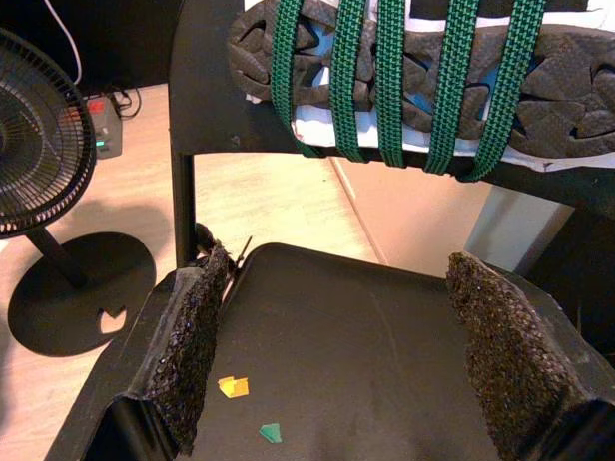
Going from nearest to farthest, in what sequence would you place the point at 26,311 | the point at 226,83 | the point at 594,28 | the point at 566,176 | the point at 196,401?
the point at 196,401
the point at 594,28
the point at 566,176
the point at 226,83
the point at 26,311

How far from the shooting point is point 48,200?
696 mm

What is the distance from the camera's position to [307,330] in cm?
45.2

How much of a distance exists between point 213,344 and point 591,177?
26.7 centimetres

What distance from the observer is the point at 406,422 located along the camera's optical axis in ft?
1.25

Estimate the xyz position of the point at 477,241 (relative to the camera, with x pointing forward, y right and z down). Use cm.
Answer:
(57.1, 23.9, 1.6)

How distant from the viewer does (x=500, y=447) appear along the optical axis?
3.25 inches

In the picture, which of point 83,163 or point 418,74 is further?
point 83,163

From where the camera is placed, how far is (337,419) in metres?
0.39

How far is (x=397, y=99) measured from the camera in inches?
9.86

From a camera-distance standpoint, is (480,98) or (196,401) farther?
(480,98)

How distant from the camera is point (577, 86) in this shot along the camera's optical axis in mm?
212

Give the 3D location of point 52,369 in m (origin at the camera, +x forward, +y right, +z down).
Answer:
(0.860, -0.544, 0.297)

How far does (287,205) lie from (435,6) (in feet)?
2.96

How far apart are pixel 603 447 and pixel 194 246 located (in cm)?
40.3

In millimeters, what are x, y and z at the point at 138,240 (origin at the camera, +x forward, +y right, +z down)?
(1038, -436, 27)

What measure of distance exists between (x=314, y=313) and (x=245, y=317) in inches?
3.18

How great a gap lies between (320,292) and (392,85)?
29.2 centimetres

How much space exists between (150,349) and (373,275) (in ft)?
1.45

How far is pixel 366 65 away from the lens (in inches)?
9.72

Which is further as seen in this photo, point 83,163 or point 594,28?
point 83,163

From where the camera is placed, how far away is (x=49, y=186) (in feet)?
2.27

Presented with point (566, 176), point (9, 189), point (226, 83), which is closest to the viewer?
point (566, 176)
